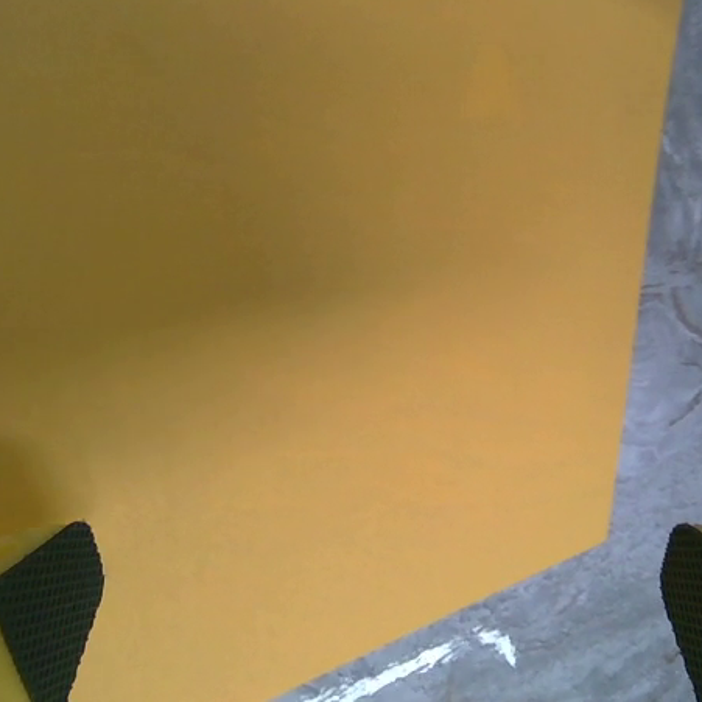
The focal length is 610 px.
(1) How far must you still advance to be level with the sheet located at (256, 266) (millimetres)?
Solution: around 38 mm
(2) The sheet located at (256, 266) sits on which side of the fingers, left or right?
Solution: left
